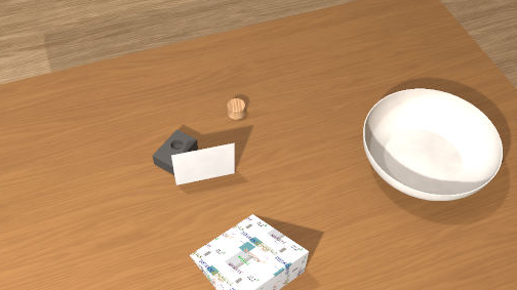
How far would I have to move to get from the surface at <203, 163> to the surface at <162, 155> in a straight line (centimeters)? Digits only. 7.5
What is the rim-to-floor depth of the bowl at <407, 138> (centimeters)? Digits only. 5.2
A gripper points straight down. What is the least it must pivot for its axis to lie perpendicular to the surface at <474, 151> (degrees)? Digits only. 37
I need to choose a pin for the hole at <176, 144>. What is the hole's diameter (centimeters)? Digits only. 2.0
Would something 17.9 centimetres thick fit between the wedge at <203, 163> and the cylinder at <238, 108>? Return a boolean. false
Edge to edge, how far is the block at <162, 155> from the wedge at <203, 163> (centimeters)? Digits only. 0.6
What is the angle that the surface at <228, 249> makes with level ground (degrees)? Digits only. 27
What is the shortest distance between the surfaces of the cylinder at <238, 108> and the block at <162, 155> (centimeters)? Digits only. 8.5
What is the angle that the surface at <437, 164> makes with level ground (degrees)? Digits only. 0
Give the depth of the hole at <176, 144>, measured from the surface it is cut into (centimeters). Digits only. 0.9
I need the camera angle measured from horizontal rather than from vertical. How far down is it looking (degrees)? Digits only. 51
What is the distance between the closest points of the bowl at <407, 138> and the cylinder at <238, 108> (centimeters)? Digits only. 20.1
